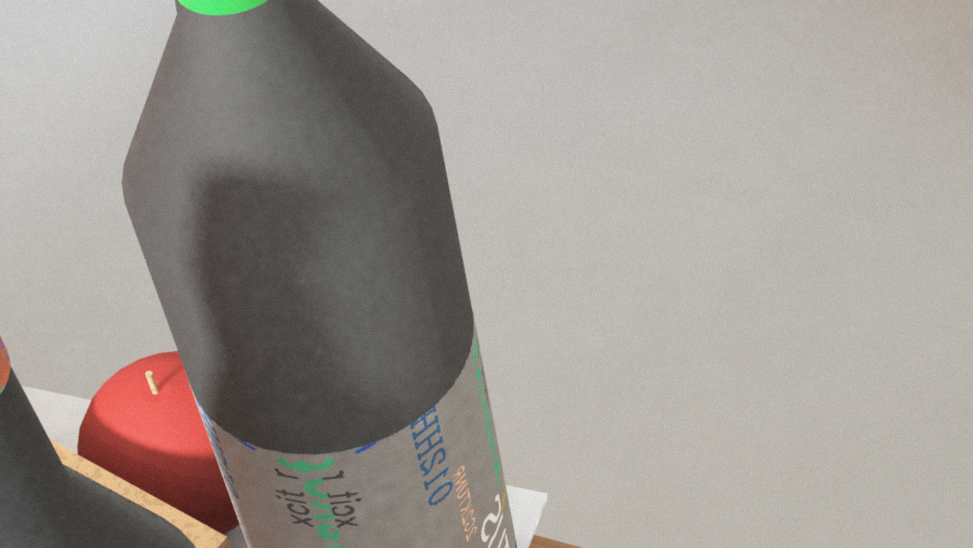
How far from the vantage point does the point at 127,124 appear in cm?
183.4

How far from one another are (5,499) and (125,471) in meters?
0.26

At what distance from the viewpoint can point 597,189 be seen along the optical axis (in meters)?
1.71

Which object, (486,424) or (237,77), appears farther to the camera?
(486,424)

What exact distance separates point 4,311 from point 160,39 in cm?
34.8

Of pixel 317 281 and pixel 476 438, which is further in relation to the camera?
pixel 476 438

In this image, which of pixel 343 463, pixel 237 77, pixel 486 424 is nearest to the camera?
pixel 237 77

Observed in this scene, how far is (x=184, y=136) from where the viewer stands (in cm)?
51.5

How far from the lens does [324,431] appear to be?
0.57 m

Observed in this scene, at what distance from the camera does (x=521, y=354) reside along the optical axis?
1.59 metres

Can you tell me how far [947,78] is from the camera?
1746mm

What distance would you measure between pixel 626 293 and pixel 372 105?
1.11 metres

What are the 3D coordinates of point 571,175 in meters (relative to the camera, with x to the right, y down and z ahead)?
(0.073, -0.084, 1.721)

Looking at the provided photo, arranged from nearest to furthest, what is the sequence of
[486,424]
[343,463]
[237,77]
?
[237,77]
[343,463]
[486,424]

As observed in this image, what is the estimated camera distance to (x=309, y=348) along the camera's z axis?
0.54m

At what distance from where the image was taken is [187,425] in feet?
2.33

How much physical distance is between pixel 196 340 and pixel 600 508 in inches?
37.53

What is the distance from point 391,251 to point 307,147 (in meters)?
0.04

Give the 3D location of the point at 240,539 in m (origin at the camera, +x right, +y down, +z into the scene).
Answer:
(-0.092, 0.099, 0.753)

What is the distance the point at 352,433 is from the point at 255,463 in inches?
1.43

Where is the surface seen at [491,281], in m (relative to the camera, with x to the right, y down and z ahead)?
(0.004, 0.007, 1.649)

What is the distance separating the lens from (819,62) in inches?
70.05

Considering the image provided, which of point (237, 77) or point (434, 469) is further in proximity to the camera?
point (434, 469)
